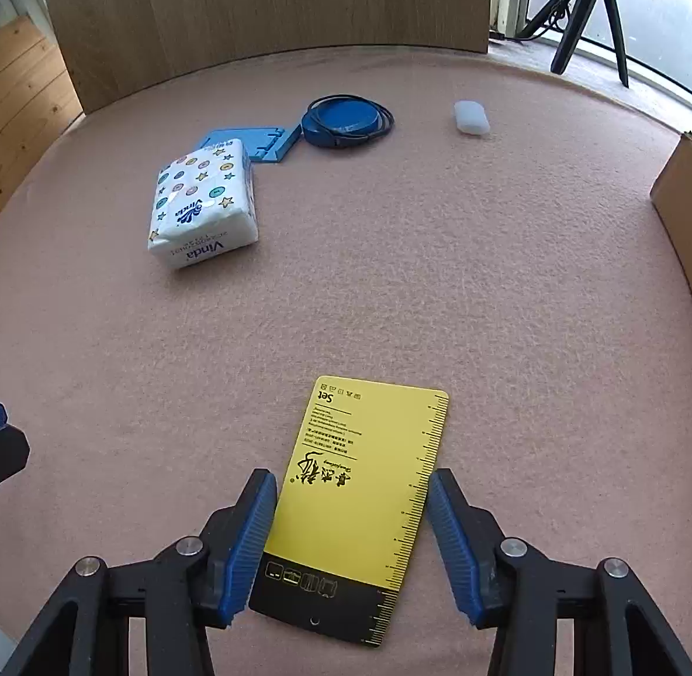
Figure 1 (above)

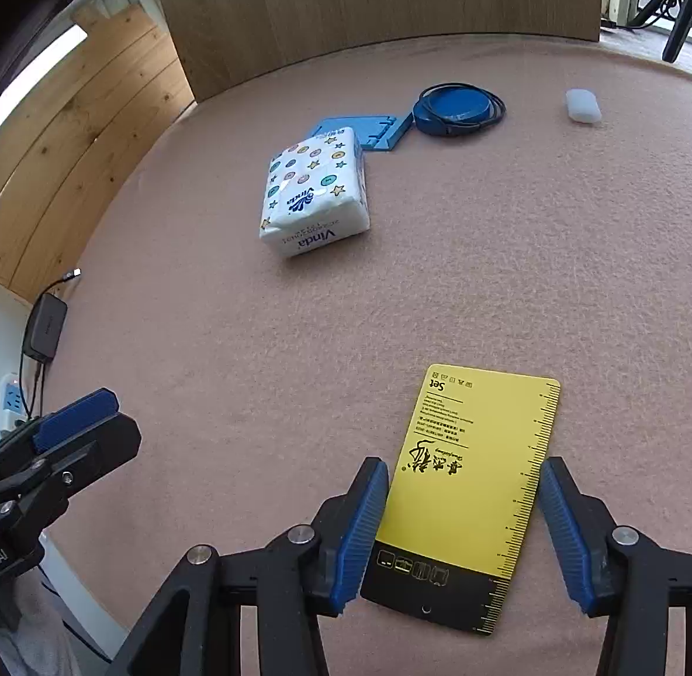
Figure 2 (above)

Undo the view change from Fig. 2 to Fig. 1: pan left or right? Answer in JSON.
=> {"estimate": "left"}
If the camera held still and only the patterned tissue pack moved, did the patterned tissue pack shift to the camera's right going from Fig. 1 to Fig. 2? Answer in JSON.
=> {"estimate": "yes"}
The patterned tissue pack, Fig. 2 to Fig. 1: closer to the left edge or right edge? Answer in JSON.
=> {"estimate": "left edge"}
